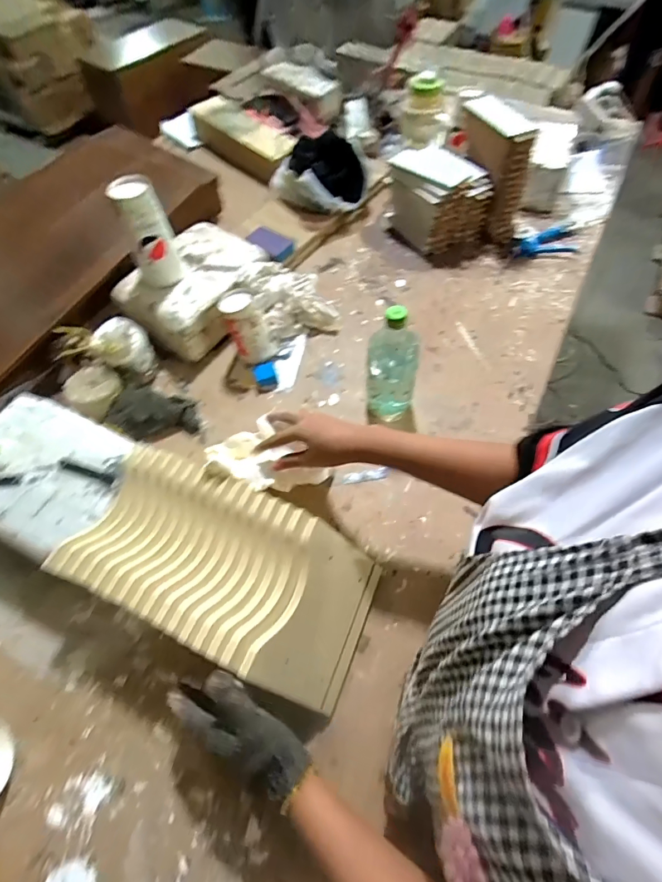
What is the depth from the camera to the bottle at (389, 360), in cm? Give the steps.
Edges: (396, 305), (388, 425)
True span across the view: about 19.6 cm
Span in pixels = sqrt((396 - 388)^2 + (425 - 305)^2) = 120 px
Focal length: about 430 px
Distance from the camera = focal length * true span / span in pixels = 430 * 19.6 / 120 = 70.2 cm
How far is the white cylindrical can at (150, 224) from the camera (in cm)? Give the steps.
Edges: (124, 175), (170, 287)
True span across the view: about 22.4 cm
Span in pixels = sqrt((170 - 124)^2 + (287 - 175)^2) = 121 px
Distance from the camera = focal length * true span / span in pixels = 430 * 22.4 / 121 = 79.6 cm
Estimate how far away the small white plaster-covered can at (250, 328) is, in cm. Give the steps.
Edges: (230, 293), (262, 362)
True span across the view: about 14.4 cm
Span in pixels = sqrt((262 - 230)^2 + (362 - 293)^2) = 76 px
Distance from the camera = focal length * true span / span in pixels = 430 * 14.4 / 76 = 81.5 cm
